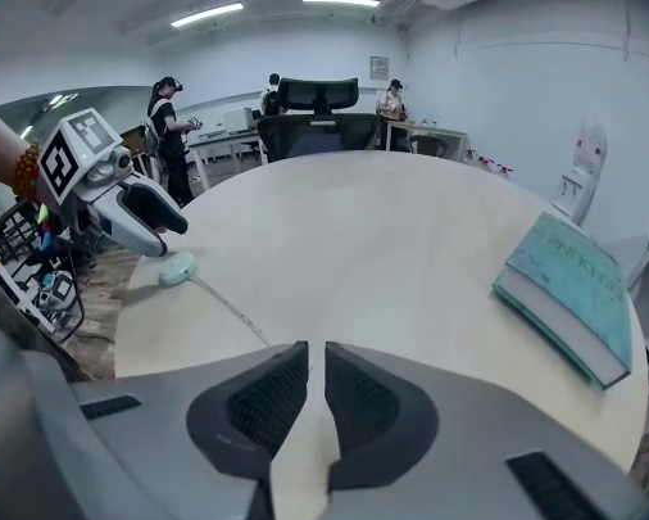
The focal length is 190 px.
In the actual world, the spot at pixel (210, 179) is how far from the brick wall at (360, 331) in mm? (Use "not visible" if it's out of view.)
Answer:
not visible
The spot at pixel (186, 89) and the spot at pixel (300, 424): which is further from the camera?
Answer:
spot at pixel (186, 89)
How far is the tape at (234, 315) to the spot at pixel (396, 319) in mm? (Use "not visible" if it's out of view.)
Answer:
151
